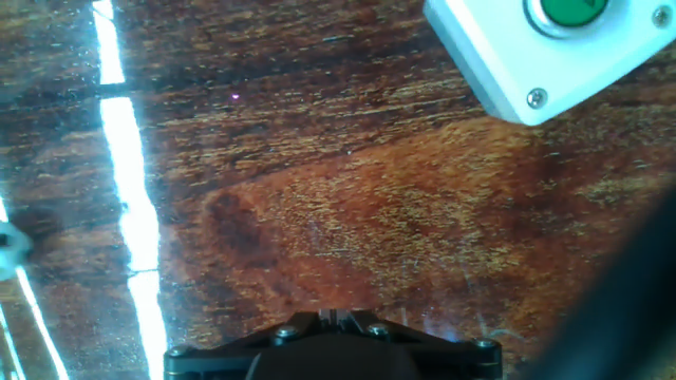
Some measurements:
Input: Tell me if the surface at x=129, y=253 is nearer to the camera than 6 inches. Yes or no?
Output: No
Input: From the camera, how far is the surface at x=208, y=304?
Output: 11.7 inches
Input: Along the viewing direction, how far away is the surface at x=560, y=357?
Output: 11.1 inches
